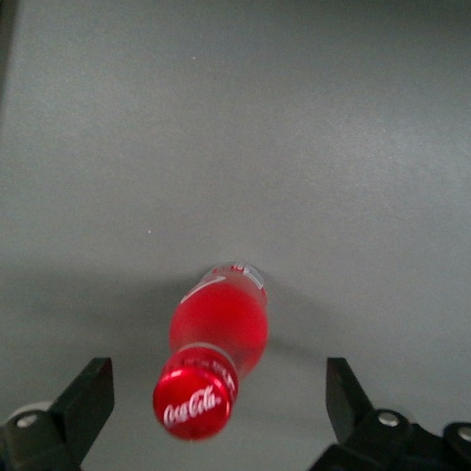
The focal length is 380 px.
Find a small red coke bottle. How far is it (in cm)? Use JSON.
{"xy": [218, 333], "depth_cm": 15.4}
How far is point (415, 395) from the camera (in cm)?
30.1
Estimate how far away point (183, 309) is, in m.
0.18
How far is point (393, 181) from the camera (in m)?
0.29
